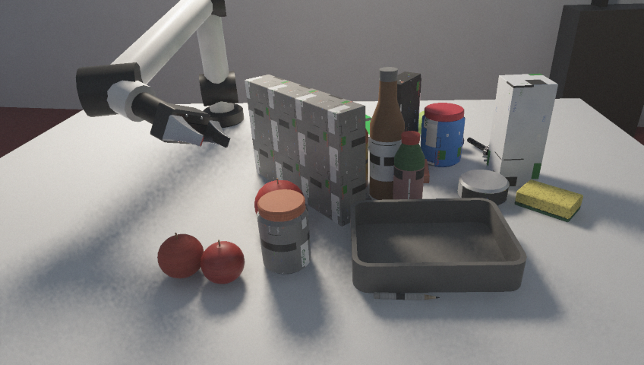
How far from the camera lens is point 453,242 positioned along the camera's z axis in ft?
2.234

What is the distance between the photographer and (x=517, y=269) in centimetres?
56.8

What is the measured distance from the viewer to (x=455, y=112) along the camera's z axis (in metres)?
0.869

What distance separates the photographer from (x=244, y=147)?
105.3cm

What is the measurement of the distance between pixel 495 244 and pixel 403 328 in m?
0.227

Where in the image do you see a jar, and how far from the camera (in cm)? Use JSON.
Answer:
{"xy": [443, 134], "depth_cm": 87.3}

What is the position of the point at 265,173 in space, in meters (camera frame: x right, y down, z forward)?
(-0.115, -0.018, 0.899)

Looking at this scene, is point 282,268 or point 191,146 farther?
point 191,146

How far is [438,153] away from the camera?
89.5 cm

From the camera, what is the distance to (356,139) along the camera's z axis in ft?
2.251

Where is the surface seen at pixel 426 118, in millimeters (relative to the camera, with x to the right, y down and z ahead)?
(210, -129, 891)

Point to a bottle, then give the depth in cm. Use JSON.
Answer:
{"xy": [385, 135], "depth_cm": 74.5}

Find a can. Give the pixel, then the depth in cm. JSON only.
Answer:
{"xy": [484, 185], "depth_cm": 76.6}

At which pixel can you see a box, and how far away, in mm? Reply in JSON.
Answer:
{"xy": [309, 143], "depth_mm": 732}

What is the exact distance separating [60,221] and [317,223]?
0.463 meters

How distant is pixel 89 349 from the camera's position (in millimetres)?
531

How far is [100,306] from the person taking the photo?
59.5 centimetres

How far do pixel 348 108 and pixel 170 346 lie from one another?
15.82 inches

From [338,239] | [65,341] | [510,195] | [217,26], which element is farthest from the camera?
[217,26]

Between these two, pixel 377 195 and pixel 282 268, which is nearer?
pixel 282 268

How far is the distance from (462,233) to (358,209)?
0.167 m
